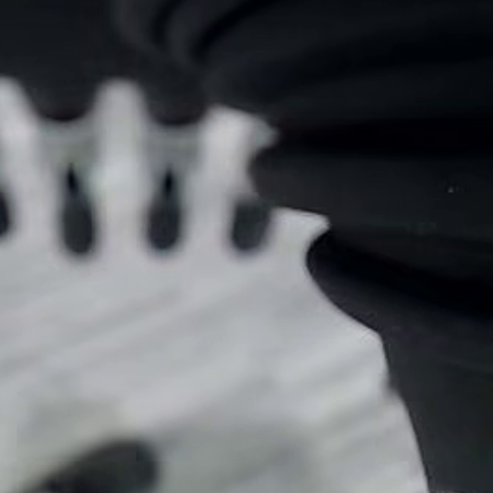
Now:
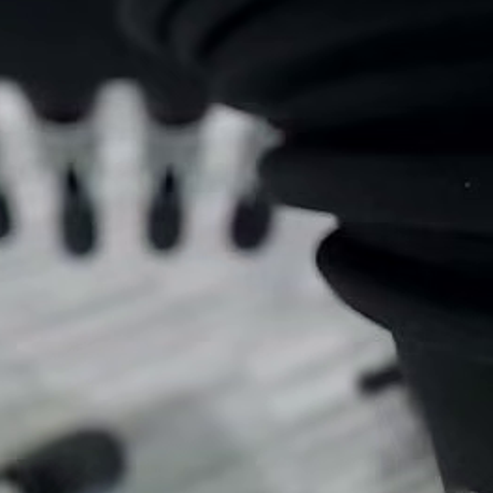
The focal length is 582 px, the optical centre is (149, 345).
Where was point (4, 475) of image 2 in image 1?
[46, 487]
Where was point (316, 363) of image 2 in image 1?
[343, 364]
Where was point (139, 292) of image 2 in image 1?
[165, 302]
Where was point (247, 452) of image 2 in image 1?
[278, 455]
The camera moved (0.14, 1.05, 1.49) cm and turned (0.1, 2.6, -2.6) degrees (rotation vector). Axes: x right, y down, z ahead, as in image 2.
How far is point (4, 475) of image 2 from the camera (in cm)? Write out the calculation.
Match in image 1: (46, 487)
Lens distortion: small
With the camera's turn undone = (46, 487) rotated by (-0.1, -2.6, 2.6) degrees = (12, 484)
Disparity in y = 484 − 475 = 9 px, too small to triangulate
Depth by eye ≈ 49.8 cm
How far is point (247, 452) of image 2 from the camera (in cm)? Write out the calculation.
Match in image 1: (278, 455)
Lens distortion: small
With the camera's turn undone = (278, 455) rotated by (-0.1, -2.6, 2.6) degrees = (246, 460)
Disparity in y = 460 − 452 = 8 px, too small to triangulate
Depth by eye ≈ 54.7 cm
